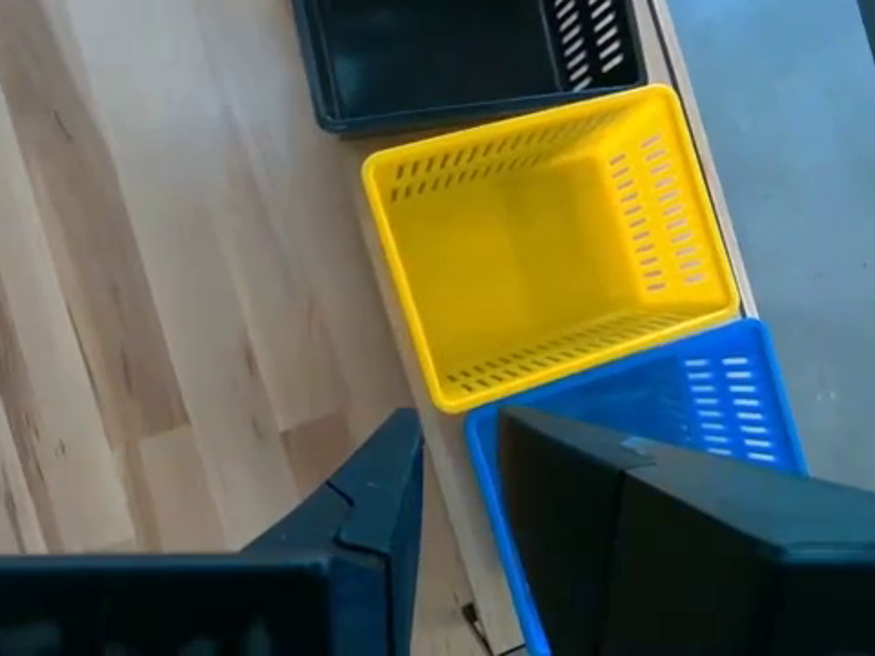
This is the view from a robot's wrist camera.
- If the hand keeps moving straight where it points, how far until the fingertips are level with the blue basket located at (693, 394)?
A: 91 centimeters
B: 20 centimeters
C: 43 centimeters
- B
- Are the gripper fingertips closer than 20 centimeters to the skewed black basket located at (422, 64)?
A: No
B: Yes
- A
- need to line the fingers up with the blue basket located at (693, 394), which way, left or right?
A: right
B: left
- A
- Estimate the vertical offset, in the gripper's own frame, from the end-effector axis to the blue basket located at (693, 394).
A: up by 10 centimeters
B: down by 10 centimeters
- B
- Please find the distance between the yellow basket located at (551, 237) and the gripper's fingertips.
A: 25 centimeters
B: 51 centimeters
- A
